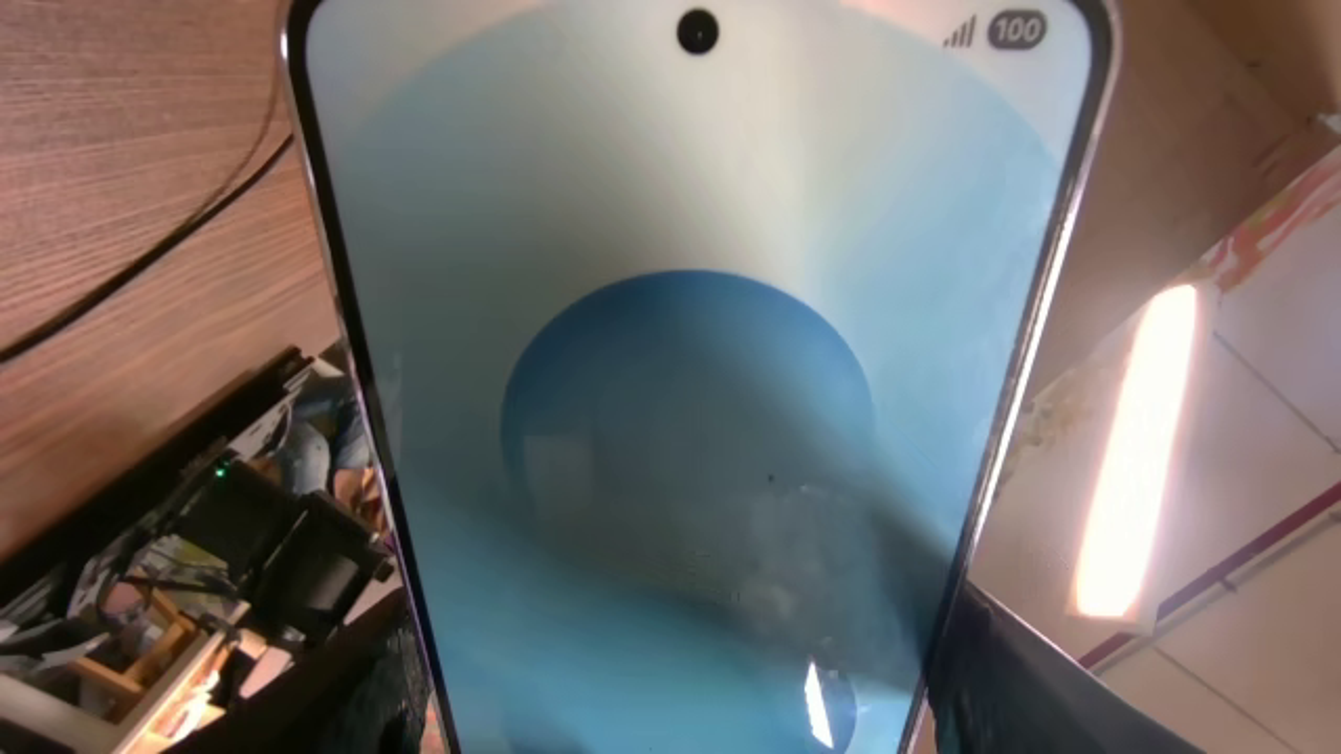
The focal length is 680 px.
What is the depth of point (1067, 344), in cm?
90.7
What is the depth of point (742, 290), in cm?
7.0
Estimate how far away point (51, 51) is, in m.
0.18
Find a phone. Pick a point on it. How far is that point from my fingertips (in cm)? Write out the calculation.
Where the fingertips would meet: at (664, 619), depth ≈ 9.5 cm
Phone: at (696, 212), depth ≈ 6.7 cm
Forward = object depth - fingertip depth = 6.7 - 9.5 = -2.8 cm
Right of the fingertips ≈ 0.3 cm
Down from the fingertips ≈ -5.0 cm
Total distance = sqrt(forward^2 + right^2 + down^2) = sqrt((-2.8)^2 + 0.3^2 + (-5.0)^2) = 5.7 cm
